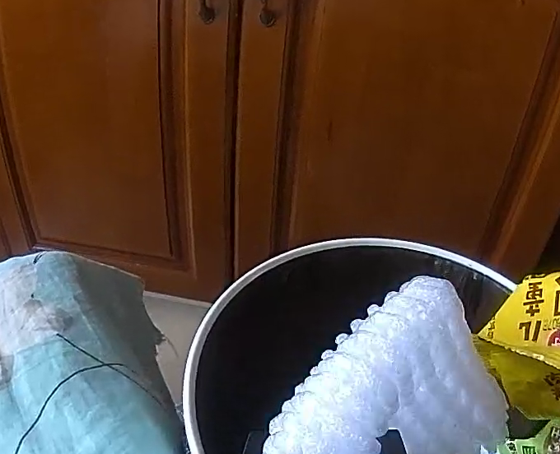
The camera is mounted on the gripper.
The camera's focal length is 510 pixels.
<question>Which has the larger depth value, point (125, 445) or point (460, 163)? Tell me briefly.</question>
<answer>I think point (460, 163).</answer>
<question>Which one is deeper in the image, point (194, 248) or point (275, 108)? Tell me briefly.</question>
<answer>Point (194, 248) is further away.</answer>
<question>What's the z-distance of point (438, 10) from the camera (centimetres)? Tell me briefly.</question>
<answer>About 44.8 cm from the camera.</answer>
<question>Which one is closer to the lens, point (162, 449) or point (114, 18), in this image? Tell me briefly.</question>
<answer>Point (162, 449), by the look of it.</answer>
